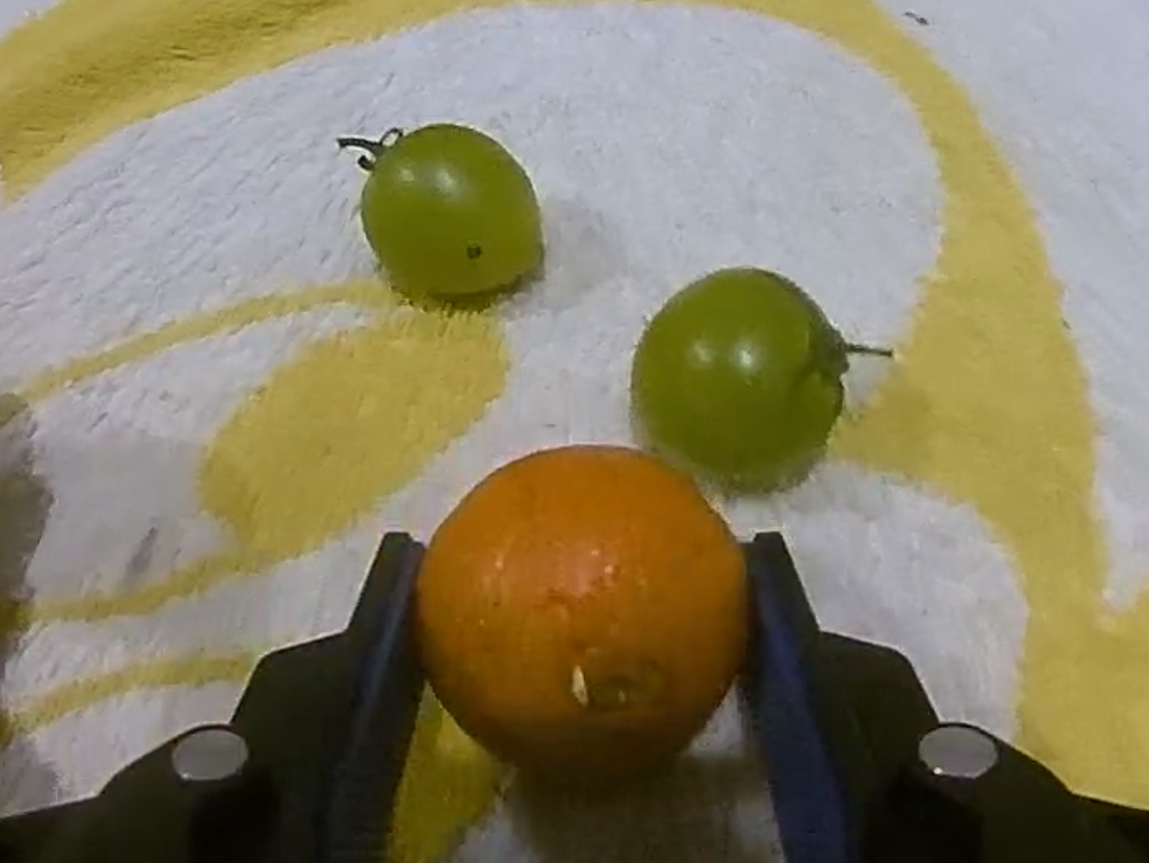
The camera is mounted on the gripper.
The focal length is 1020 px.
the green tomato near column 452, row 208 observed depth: 16 cm
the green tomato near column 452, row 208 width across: 3 cm
